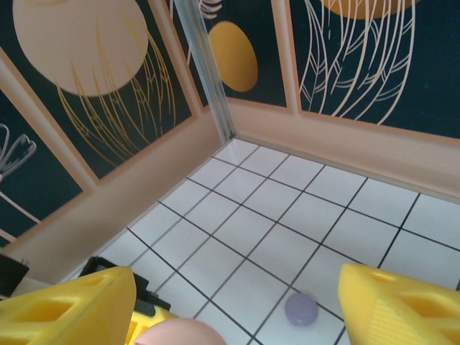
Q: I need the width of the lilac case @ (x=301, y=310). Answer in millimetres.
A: The lilac case @ (x=301, y=310) is approximately 51 millimetres in width.
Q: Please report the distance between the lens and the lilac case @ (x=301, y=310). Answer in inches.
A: The camera sees the lilac case @ (x=301, y=310) at a depth of 16.7 inches.
